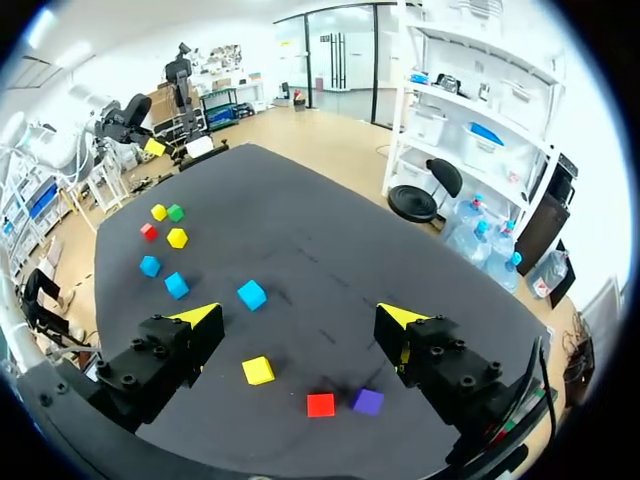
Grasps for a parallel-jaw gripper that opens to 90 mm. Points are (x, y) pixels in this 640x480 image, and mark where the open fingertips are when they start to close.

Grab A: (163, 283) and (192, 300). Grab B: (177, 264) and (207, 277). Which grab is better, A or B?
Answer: A

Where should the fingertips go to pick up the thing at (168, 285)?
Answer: [[168, 296], [191, 280]]

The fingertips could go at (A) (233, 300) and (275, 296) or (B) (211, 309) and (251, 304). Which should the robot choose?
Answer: A

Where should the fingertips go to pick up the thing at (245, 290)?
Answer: [[240, 308], [266, 288]]

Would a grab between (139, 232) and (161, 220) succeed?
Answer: No

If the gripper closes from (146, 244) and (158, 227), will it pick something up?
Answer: Yes

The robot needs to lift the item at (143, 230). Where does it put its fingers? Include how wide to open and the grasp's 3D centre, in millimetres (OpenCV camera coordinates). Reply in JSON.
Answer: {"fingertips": [[139, 241], [162, 227]], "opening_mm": 74, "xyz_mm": [-383, 4, 420]}

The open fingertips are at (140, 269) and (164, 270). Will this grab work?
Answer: Yes

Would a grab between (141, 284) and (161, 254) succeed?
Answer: Yes

